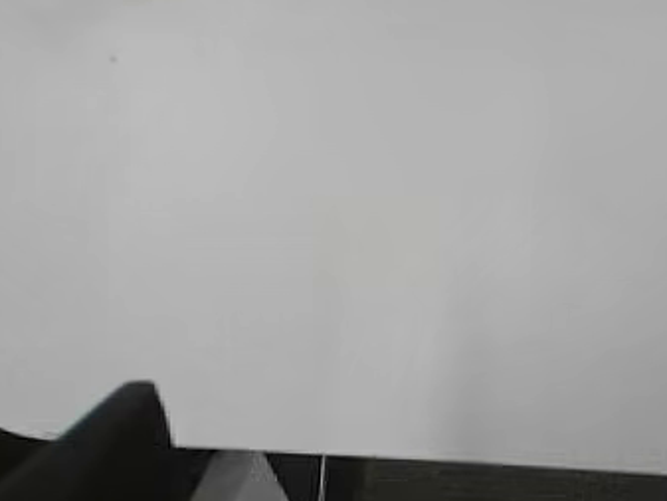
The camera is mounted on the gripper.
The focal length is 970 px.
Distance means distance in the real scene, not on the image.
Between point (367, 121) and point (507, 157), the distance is 41 millimeters.
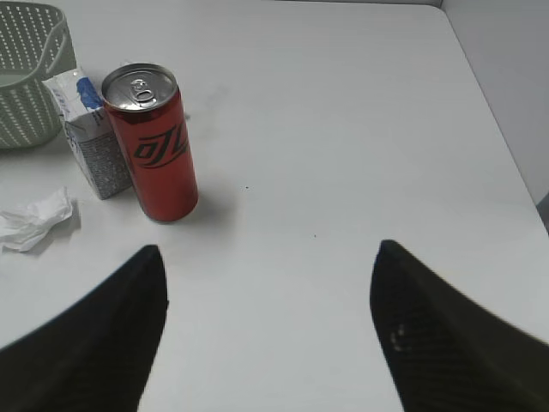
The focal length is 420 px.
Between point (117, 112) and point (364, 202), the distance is 237 millimeters.
